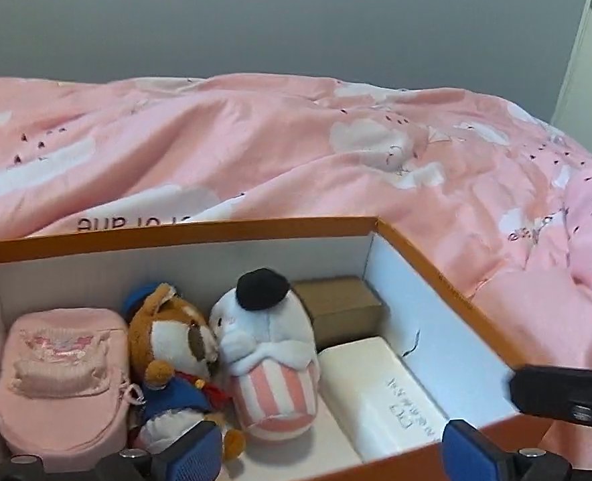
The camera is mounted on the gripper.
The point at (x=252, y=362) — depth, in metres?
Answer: The point at (x=252, y=362) has a depth from the camera of 0.31 m.
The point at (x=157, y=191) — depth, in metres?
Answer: The point at (x=157, y=191) has a depth from the camera of 0.49 m.
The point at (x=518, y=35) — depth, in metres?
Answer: The point at (x=518, y=35) has a depth from the camera of 2.16 m.
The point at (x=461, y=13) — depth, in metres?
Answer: The point at (x=461, y=13) has a depth from the camera of 2.05 m.
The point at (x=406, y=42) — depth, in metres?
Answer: The point at (x=406, y=42) has a depth from the camera of 2.07 m.
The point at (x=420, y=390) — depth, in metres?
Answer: The point at (x=420, y=390) has a depth from the camera of 0.34 m.
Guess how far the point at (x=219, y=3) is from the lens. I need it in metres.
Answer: The point at (x=219, y=3) has a depth from the camera of 1.79 m.
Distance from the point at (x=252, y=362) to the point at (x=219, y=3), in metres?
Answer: Between the point at (x=219, y=3) and the point at (x=252, y=362), the distance is 1.82 m.
